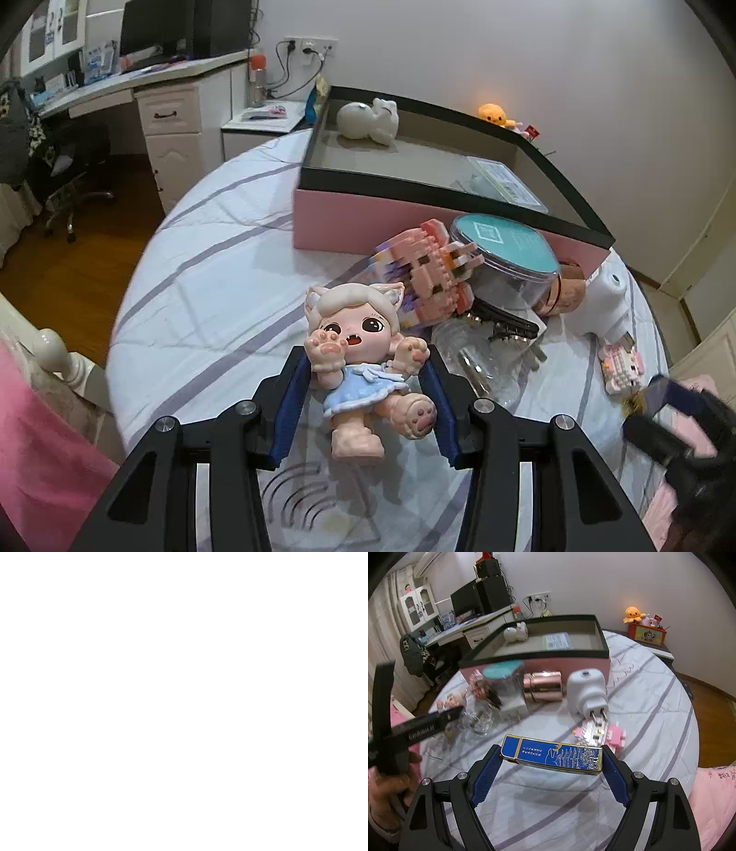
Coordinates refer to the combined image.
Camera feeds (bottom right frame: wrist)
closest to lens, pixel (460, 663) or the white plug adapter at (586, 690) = white plug adapter at (586, 690)
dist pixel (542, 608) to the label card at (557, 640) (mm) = 1219
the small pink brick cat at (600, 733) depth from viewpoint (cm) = 13.6
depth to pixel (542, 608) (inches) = 44.4
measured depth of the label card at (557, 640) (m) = 0.257
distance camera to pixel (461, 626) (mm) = 999
